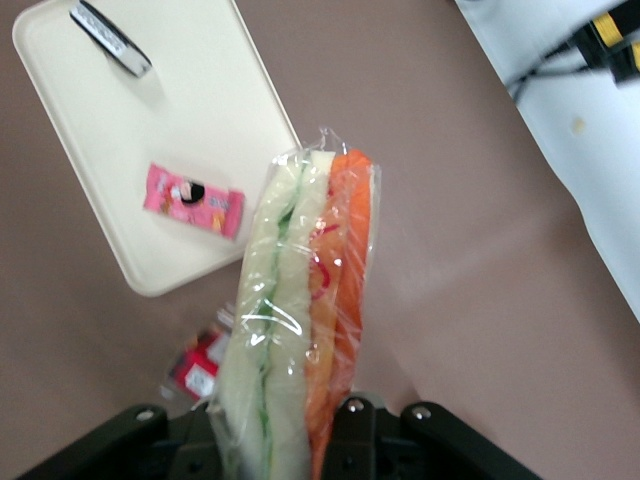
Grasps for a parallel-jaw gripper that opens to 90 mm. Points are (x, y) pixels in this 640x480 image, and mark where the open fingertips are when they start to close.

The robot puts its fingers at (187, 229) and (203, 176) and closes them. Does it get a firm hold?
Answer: Yes

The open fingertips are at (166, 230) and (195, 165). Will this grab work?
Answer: Yes

